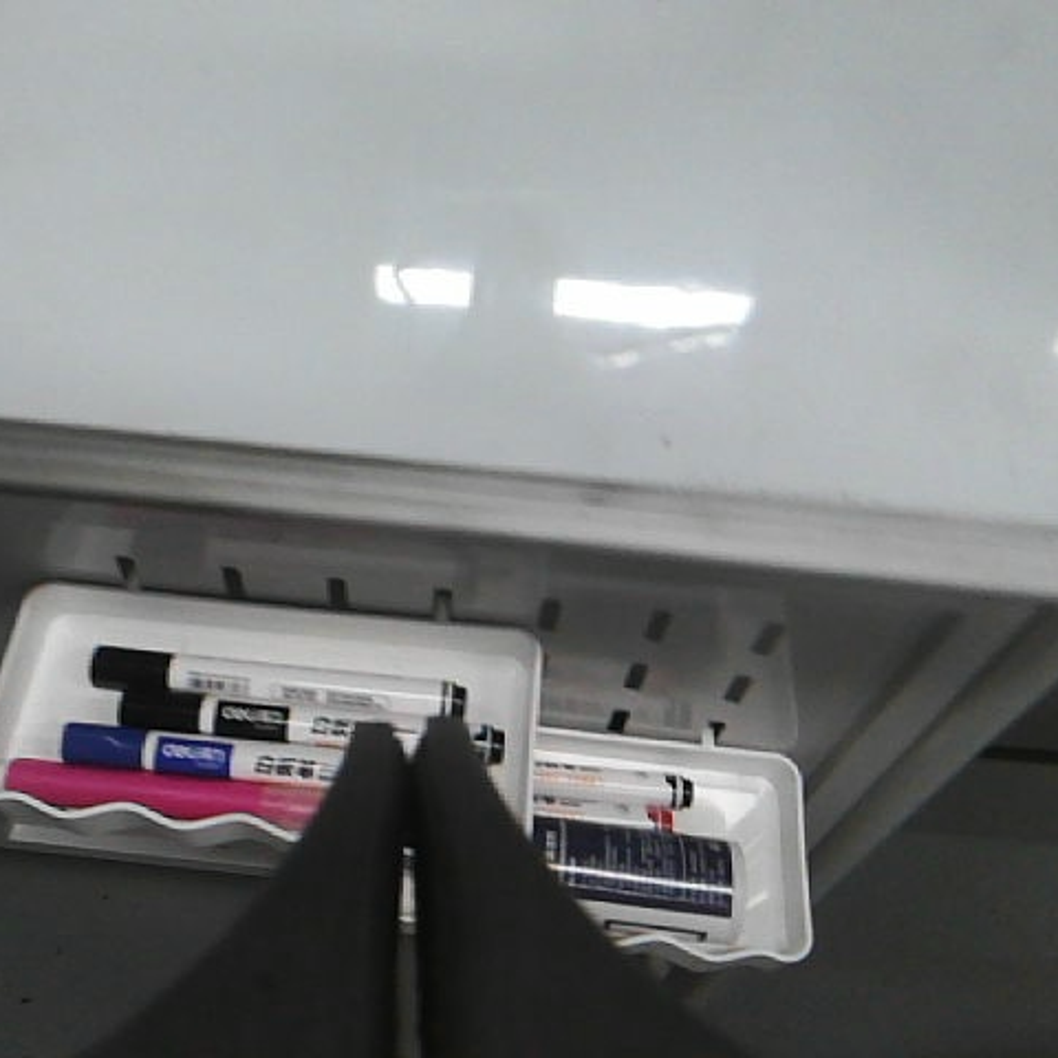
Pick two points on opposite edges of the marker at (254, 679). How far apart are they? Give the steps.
Physical size ≈ 14.5 cm
Opposite edges: (91, 665), (466, 698)
Size in pixels = √((466 − 91)² + (698 − 665)²) = 376 px
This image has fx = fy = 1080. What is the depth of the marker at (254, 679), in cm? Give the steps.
Distance = focal length × physical size / size in pixels = 1080 × 14.5 / 376 = 41.6 cm
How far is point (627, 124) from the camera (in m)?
0.252
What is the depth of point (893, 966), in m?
0.956
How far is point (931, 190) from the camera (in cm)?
25.0
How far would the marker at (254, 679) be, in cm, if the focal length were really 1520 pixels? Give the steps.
Distance = focal length × physical size / size in pixels = 1520 × 14.5 / 376 = 58.6 cm
